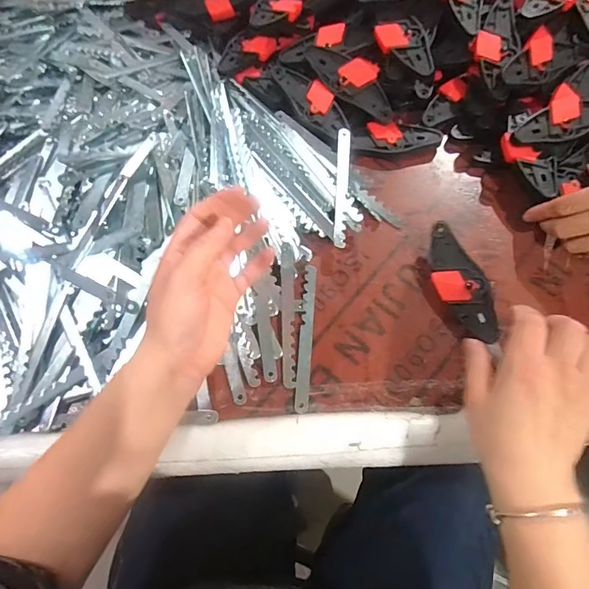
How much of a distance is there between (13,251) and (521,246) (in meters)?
0.529

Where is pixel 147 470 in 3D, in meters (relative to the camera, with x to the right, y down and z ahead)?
(-0.111, 0.133, 0.317)

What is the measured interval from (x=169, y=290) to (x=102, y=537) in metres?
0.190

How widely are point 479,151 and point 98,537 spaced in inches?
20.73

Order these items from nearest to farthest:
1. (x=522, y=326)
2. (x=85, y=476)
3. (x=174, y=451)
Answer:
(x=85, y=476) < (x=522, y=326) < (x=174, y=451)

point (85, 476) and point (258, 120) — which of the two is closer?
point (85, 476)

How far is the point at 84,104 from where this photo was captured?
0.473m

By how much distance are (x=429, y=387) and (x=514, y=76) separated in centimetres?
34.5

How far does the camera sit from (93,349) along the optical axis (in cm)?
41.1

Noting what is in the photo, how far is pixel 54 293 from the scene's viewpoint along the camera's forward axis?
0.409 meters

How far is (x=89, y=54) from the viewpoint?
0.495 meters

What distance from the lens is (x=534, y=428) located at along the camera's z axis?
289 mm

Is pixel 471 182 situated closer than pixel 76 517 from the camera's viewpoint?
No

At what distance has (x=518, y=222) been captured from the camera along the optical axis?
0.458 meters

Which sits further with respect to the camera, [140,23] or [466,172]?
[140,23]

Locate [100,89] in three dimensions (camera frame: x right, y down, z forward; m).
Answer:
(-0.226, -0.239, 0.489)

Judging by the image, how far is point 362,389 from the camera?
0.398 meters

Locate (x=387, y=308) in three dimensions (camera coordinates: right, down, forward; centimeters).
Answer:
(9.5, 1.5, 42.8)

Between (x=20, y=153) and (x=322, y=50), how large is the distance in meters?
0.366

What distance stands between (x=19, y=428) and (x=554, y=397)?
1.471ft

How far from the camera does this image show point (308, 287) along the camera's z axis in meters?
0.432

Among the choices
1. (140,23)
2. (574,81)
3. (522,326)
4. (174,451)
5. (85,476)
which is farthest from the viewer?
(140,23)

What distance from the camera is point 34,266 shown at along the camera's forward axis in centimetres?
42.6
